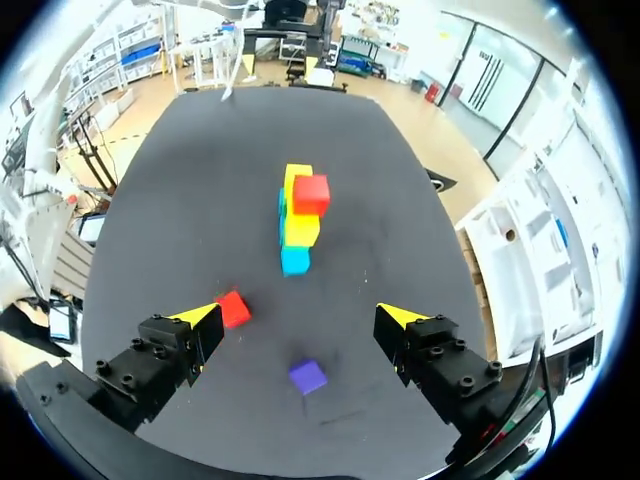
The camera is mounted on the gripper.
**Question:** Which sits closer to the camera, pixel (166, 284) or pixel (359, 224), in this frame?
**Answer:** Pixel (166, 284)

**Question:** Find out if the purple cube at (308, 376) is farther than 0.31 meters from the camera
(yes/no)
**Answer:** No

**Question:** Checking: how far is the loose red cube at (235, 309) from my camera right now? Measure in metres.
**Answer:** Approx. 0.205 meters

